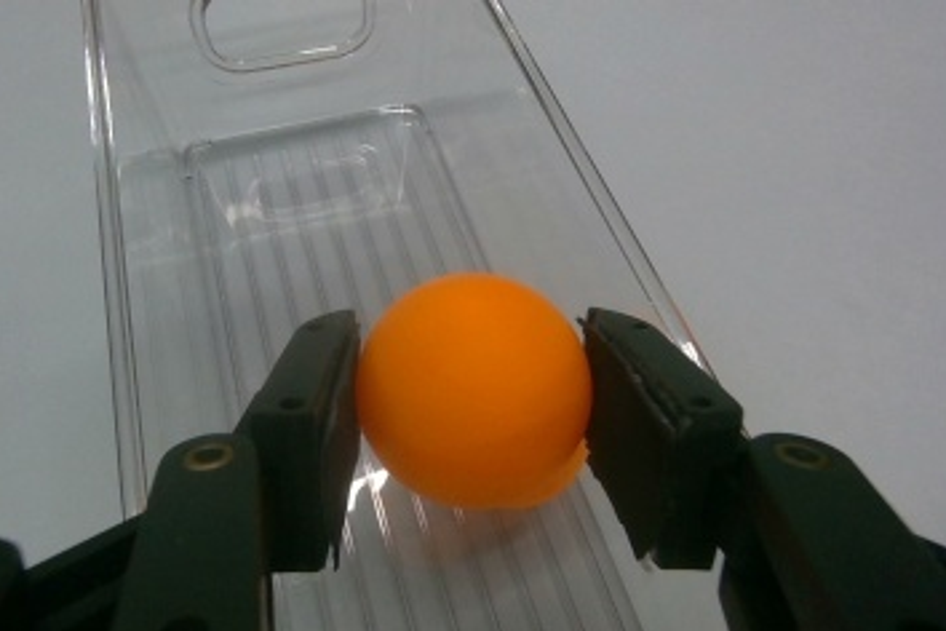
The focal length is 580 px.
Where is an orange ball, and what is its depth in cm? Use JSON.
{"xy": [474, 375], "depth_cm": 8.8}
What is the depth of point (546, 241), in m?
0.20
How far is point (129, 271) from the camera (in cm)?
19.2
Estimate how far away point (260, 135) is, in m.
0.22
